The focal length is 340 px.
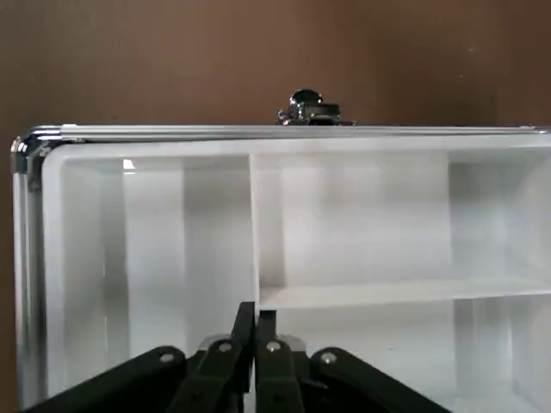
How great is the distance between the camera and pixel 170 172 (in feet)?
0.576

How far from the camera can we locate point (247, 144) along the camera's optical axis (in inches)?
5.72

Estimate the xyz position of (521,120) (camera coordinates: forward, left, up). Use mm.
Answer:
(290, -214, 80)

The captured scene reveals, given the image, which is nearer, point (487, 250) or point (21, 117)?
point (487, 250)

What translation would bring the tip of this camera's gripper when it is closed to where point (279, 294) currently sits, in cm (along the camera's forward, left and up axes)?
(1.6, -0.9, 0.8)

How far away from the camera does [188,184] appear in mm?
177

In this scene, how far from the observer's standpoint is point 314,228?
0.601ft

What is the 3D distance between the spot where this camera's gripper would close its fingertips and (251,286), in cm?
2.7

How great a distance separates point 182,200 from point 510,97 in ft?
0.964

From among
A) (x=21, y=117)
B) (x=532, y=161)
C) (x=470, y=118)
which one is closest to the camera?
(x=532, y=161)

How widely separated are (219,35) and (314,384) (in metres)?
0.251

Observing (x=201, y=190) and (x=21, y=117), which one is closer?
(x=201, y=190)

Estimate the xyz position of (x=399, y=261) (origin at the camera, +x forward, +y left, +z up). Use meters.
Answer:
(0.187, -0.069, -0.028)

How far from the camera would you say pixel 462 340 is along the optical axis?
189mm

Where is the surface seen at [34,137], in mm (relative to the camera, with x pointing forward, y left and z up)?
(132, 97, 30)

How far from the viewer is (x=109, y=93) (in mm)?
245

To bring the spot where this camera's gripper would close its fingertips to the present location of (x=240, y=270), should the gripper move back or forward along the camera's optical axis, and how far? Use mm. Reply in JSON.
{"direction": "forward", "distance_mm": 24}

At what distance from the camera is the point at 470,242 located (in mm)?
190

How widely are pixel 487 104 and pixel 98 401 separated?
335 mm

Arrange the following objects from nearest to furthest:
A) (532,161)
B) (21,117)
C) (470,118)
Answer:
(532,161), (21,117), (470,118)

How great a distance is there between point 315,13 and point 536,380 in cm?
28.3

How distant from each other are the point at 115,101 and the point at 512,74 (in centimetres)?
33.1

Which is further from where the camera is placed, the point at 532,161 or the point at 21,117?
the point at 21,117

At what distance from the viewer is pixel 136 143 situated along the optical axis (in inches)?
5.53

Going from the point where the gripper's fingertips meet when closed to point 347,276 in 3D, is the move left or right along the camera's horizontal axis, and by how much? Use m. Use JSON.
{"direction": "right", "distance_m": 0.047}

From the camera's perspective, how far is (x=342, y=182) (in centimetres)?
18.4

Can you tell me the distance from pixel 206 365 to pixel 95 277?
0.315ft
